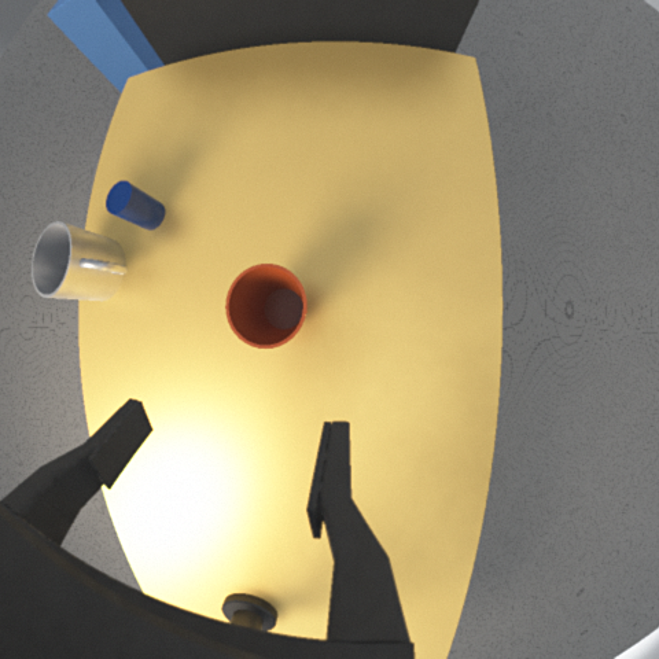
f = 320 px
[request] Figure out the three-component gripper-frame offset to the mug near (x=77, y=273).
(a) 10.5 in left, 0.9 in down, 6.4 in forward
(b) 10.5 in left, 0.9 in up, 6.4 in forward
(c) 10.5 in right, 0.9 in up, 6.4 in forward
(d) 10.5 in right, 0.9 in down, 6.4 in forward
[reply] b
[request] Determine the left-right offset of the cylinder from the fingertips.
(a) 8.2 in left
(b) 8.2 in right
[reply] a
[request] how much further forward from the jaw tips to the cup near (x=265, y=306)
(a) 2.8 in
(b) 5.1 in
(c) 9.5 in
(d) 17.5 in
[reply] c
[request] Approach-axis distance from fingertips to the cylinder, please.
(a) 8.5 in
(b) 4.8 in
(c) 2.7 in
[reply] a
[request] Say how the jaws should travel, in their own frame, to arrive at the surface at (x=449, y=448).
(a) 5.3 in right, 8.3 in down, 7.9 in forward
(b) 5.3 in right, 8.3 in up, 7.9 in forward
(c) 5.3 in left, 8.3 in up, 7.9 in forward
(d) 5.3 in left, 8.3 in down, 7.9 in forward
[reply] a
